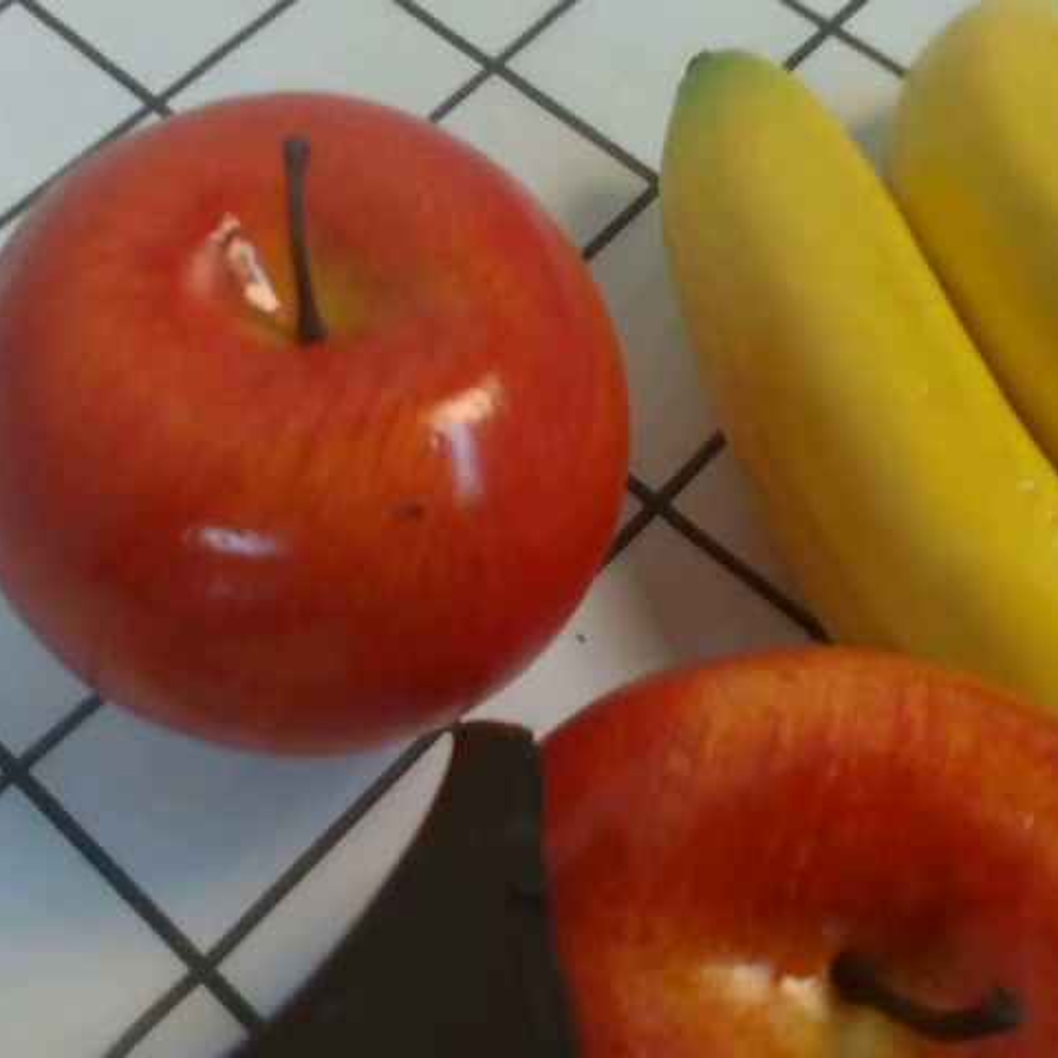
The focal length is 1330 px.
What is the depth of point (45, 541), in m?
0.14
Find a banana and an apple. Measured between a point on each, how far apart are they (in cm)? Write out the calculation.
Banana: at (933, 538), depth ≈ 16.3 cm
Apple: at (292, 395), depth ≈ 13.6 cm
Gap in the image plane ≈ 7.7 cm
Depth gap = 16.3 − 13.6 = 2.7 cm
Total distance = √(gap in the image plane² + depth gap²) = √(7.7² + 2.7²) = 8.2 cm
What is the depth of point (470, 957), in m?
0.08
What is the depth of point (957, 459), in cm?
16.6
